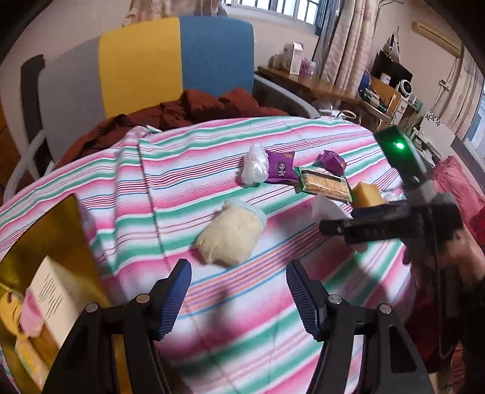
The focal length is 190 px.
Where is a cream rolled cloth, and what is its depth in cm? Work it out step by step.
Position in the image: (230, 233)
Endpoints: (211, 220), (252, 250)
Size in pixels = √((252 - 211)² + (250 - 220)²) = 51 px
True size ≈ 5.3 cm
Depth = focal length · true size / size in pixels = 190 · 5.3 / 51 = 19.7 cm
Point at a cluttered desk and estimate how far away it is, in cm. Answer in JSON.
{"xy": [333, 88], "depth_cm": 91.2}
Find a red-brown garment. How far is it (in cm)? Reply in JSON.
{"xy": [206, 106], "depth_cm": 49.0}
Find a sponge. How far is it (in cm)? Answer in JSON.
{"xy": [324, 208], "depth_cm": 22.5}
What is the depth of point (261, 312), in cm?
17.2
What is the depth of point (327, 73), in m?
1.068
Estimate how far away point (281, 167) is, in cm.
28.5
